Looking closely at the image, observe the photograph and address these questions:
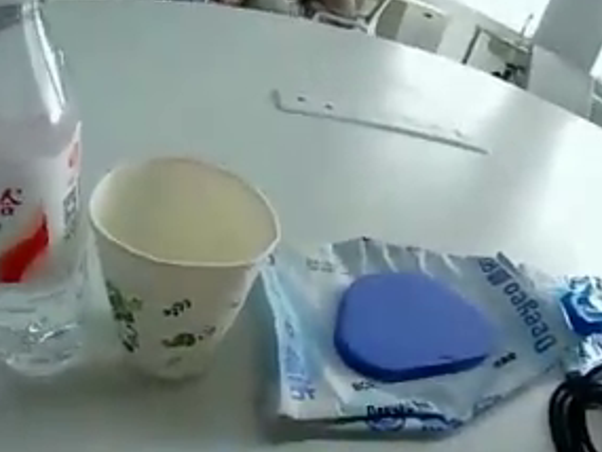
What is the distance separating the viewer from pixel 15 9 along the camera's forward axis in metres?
0.09

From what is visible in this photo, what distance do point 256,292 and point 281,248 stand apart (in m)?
0.04

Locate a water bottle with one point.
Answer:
(7, 182)

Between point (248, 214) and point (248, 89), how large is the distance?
357mm

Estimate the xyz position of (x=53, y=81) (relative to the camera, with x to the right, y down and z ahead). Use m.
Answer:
(-0.075, -0.048, 0.118)

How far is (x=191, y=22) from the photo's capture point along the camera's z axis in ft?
2.40

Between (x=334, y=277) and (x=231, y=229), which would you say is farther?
(x=334, y=277)

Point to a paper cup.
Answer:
(180, 262)

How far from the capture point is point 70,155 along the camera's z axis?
130 mm

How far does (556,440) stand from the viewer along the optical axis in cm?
21.2

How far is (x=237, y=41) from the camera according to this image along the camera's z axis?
67.7 centimetres

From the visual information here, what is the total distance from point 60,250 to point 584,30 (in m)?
3.28

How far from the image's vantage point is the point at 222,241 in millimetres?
183

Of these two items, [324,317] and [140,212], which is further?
[324,317]

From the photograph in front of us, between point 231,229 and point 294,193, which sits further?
point 294,193

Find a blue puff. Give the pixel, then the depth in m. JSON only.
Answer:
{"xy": [419, 330], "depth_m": 0.241}

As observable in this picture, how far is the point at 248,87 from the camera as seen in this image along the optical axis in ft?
1.65

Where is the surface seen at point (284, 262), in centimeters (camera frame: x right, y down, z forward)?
(-1.0, 2.2, 26.5)

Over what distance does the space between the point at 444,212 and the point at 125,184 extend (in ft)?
0.96

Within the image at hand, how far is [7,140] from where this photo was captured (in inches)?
4.20
